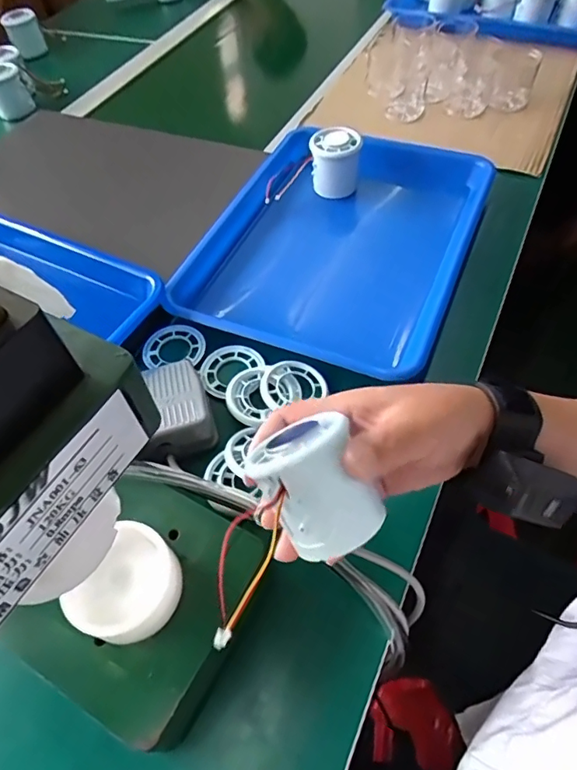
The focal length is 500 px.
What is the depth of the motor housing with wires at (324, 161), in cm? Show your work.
Edge pixels: (267, 184), (357, 184)
Actual span ≈ 10.0 cm
Span in pixels = 357 - 267 = 90 px
Distance = focal length · actual span / span in pixels = 500 · 10.0 / 90 = 55.6 cm
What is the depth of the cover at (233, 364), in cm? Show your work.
Edge pixels: (207, 393), (257, 351)
Actual span ≈ 5.6 cm
Span in pixels = √((257 - 207)² + (393 - 351)²) = 65 px
Distance = focal length · actual span / span in pixels = 500 · 5.6 / 65 = 43.1 cm
